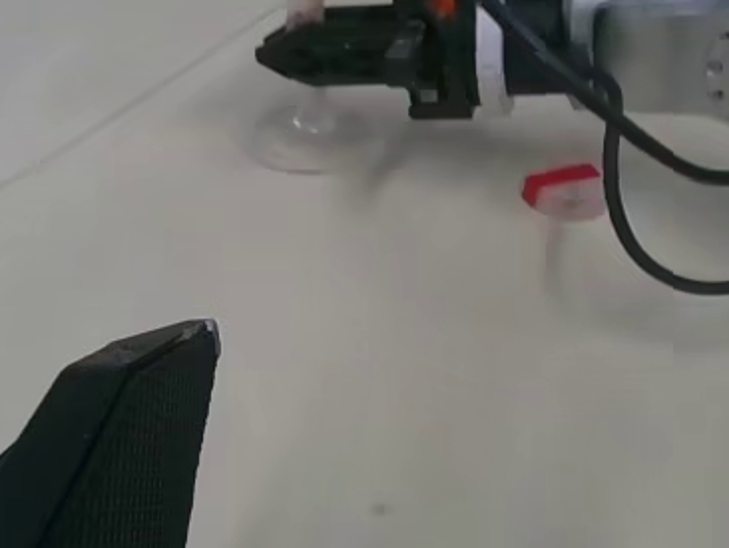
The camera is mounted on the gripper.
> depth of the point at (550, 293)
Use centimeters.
about 30.9cm
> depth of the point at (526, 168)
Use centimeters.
about 37.9cm
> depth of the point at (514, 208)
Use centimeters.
about 35.4cm
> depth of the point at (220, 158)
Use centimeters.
about 38.3cm
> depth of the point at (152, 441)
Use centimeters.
about 8.1cm
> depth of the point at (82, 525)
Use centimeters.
about 6.6cm
